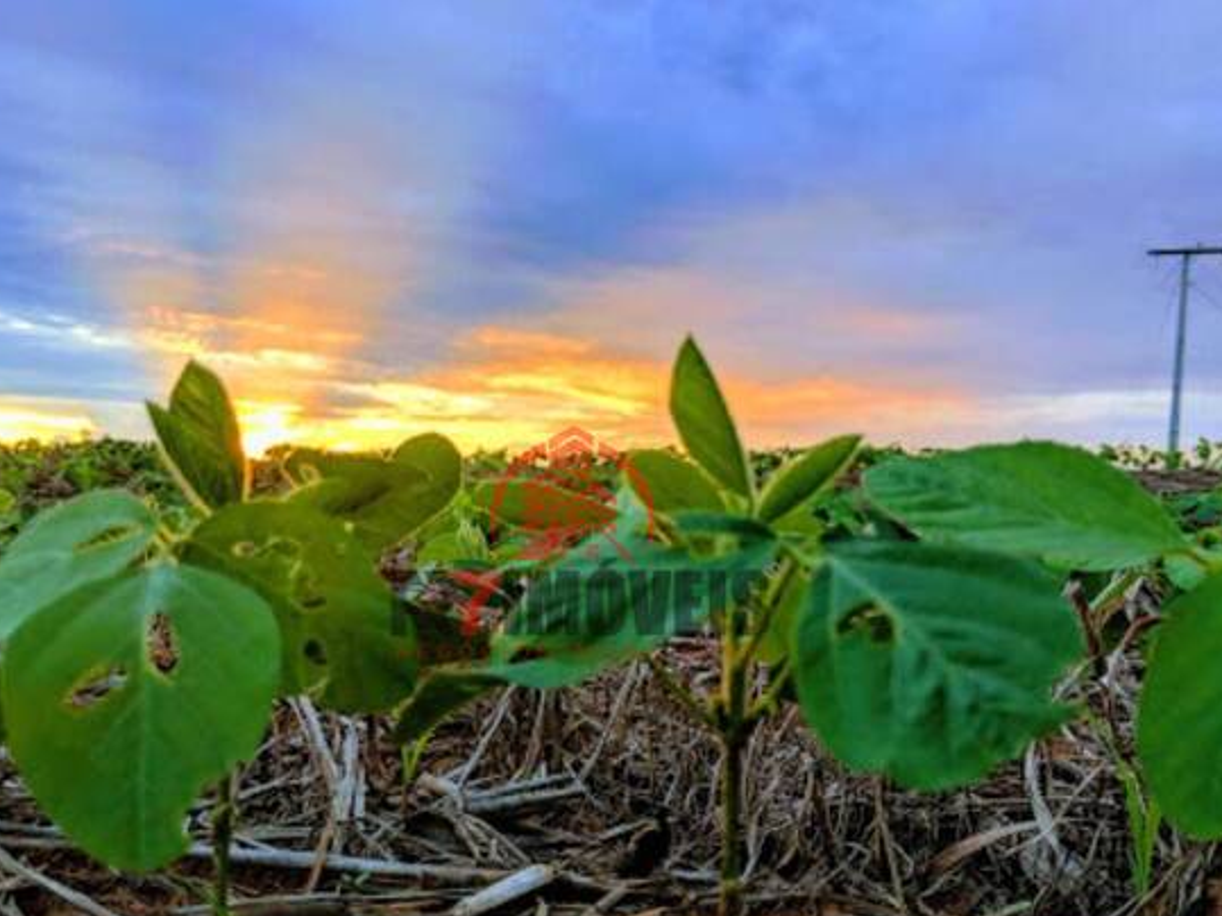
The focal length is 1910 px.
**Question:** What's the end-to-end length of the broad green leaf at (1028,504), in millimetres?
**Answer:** 65 mm

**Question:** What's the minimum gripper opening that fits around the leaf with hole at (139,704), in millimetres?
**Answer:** 48 mm

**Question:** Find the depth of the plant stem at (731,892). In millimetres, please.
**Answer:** 398 mm

